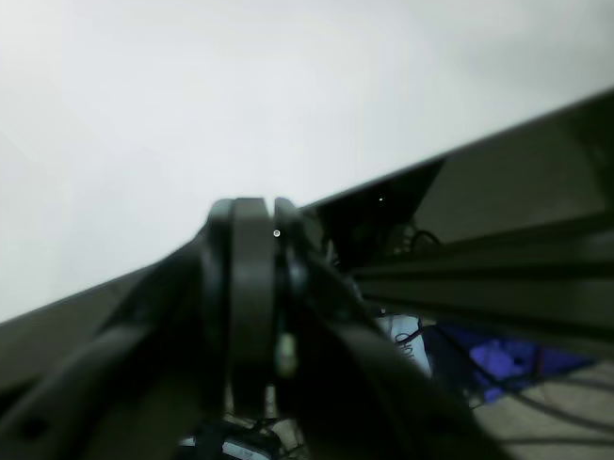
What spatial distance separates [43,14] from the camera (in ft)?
0.590

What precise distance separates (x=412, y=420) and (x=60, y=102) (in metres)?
0.168

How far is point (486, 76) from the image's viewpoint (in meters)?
0.188

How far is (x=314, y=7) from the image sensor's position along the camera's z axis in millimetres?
186

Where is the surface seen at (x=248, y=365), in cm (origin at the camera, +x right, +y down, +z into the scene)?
(-1.1, 2.5, 9.2)

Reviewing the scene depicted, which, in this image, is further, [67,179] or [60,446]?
[67,179]

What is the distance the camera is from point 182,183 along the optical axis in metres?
0.179

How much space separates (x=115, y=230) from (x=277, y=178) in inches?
2.37

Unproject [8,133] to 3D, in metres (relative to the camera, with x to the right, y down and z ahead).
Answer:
(-0.107, -0.035, 0.176)

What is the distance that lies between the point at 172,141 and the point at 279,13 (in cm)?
5.9

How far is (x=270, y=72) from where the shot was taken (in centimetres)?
18.4

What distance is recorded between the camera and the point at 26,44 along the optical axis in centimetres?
17.9

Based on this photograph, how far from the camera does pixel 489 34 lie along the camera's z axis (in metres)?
0.189

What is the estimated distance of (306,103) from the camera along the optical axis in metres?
0.184

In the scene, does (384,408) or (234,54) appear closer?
(384,408)

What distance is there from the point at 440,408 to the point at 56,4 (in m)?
0.188

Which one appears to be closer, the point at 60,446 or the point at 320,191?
the point at 60,446

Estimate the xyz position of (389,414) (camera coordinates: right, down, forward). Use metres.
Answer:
(0.010, 0.023, 0.064)

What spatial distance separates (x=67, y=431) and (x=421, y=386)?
46 millimetres

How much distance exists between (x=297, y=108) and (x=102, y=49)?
0.073 meters

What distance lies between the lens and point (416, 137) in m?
0.186
